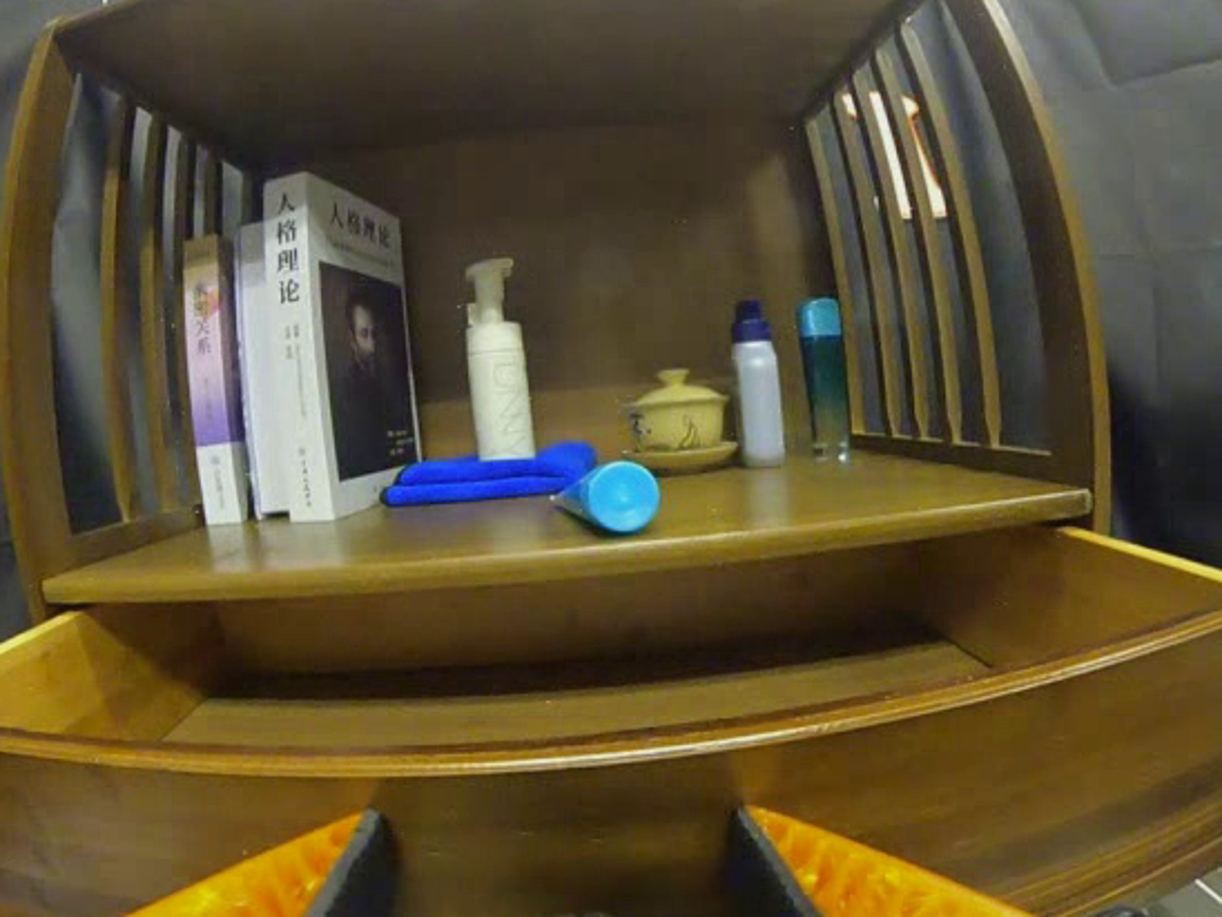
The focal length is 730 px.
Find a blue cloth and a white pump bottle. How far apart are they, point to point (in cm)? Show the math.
Blue cloth: pixel (534, 476), depth ≈ 49.5 cm
White pump bottle: pixel (493, 335), depth ≈ 53.1 cm
Offset across the image ≈ 12.7 cm
Depth offset = 53.1 − 49.5 = 3.6 cm
Distance = √(offset across the image² + depth offset²) = √(12.7² + 3.6²) = 13.2 cm
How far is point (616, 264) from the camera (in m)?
0.623
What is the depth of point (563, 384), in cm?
64.0
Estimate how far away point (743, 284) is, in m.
0.622
